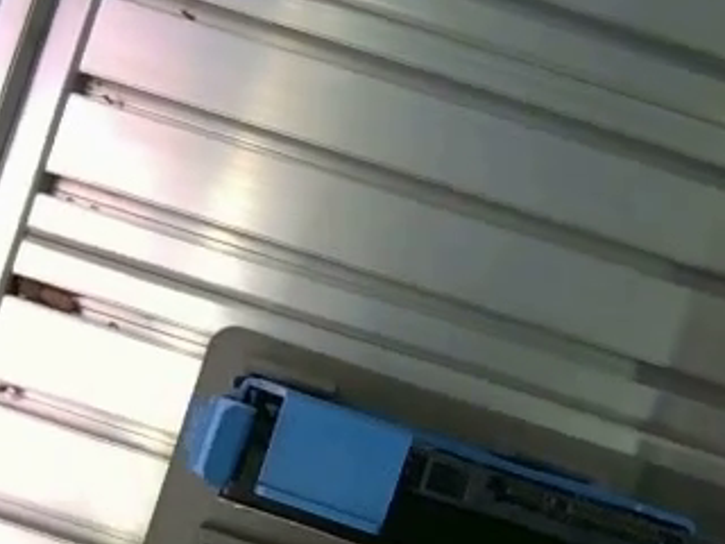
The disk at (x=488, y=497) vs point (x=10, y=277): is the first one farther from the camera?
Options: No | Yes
No
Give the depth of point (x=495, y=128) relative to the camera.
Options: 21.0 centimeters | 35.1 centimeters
35.1 centimeters
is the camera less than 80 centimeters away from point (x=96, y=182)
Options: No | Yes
Yes
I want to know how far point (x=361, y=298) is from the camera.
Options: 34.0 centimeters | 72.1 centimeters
34.0 centimeters
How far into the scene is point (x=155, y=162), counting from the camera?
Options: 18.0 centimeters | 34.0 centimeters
34.0 centimeters
